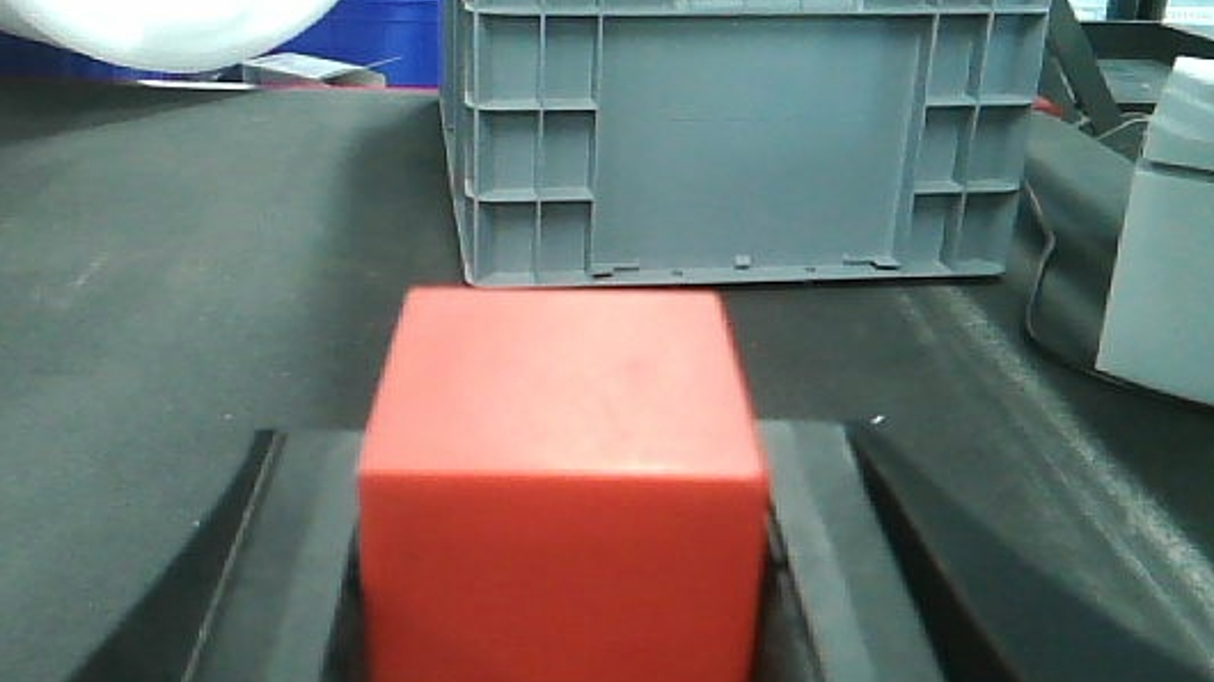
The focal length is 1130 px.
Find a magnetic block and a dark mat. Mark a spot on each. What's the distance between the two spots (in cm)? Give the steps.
Magnetic block: at (564, 529), depth ≈ 8.9 cm
Dark mat: at (90, 369), depth ≈ 67.1 cm
Gap across the image ≈ 28.0 cm
Depth gap = 67.1 − 8.9 = 58.2 cm
Distance = √(gap across the image² + depth gap²) = √(28.0² + 58.2²) = 64.6 cm
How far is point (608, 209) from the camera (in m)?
0.778
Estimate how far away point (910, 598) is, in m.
0.088
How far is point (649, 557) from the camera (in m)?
0.090
